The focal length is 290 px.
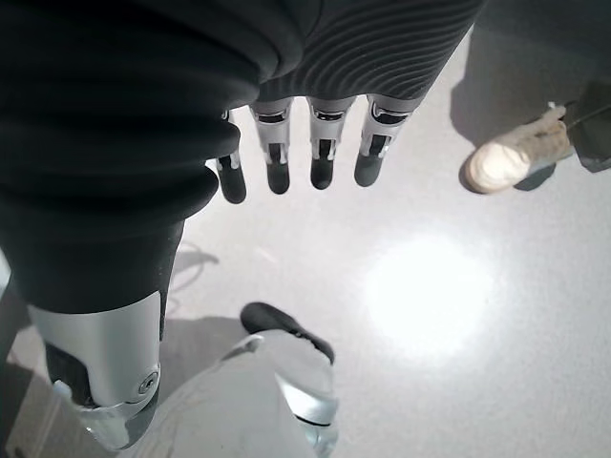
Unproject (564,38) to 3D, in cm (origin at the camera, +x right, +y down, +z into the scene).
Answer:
(58.3, -42.7, 63.4)

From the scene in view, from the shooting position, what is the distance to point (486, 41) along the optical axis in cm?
64.4

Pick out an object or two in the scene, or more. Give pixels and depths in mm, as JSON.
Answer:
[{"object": "pale shoe", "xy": [510, 158], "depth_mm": 531}]

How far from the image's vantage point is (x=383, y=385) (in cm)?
53.6

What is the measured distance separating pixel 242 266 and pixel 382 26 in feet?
1.843

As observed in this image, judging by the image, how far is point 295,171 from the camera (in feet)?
2.044

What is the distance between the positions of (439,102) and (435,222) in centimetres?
26.5

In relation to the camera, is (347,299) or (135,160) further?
(347,299)

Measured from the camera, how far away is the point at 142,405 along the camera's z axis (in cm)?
7.1

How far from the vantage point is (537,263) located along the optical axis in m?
0.549

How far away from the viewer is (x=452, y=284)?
55.5 cm

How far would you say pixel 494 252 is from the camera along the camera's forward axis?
0.559m

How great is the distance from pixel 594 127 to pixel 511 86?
23.7 centimetres

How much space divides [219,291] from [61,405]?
366mm

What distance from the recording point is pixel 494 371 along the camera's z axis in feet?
1.723

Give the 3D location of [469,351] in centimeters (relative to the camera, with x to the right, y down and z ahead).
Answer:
(30.6, 22.0, 53.4)
